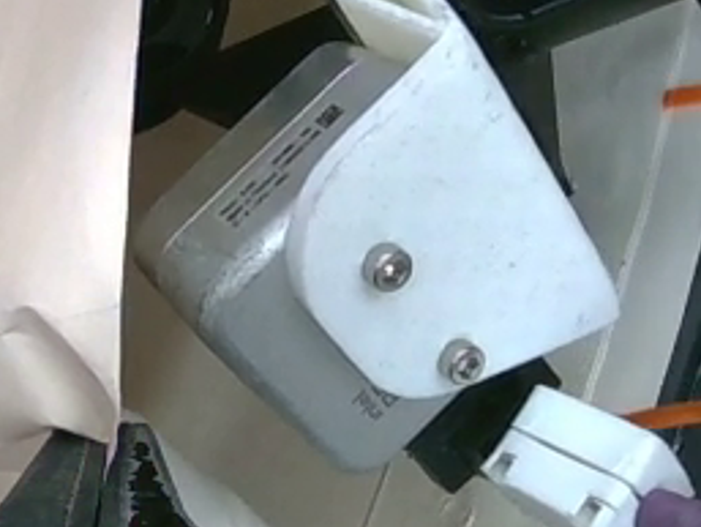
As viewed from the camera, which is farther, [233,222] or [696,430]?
[696,430]

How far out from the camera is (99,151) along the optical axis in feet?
0.421

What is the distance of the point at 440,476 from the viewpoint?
0.149 meters

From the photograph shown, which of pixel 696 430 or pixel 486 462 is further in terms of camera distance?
pixel 696 430

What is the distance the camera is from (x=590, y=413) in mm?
142

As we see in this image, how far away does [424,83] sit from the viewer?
118mm

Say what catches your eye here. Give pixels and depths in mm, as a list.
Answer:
- white plug [579,465]: 139 mm
- white bracket [454,214]: 127 mm
- grey metal block [249,228]: 121 mm

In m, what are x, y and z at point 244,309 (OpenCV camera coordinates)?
(-0.012, 0.005, 0.121)

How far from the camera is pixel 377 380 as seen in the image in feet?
0.424

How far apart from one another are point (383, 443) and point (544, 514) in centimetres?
2.4

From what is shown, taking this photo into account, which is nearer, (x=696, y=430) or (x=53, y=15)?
(x=53, y=15)

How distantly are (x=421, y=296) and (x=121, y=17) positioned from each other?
5.3 centimetres

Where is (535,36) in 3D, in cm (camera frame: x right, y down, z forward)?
(3.0, -3.8, 18.5)

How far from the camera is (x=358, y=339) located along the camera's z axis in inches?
4.95

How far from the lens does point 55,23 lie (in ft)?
0.464

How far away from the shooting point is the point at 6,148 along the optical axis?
0.446 ft

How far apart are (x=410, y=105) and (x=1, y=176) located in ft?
0.178
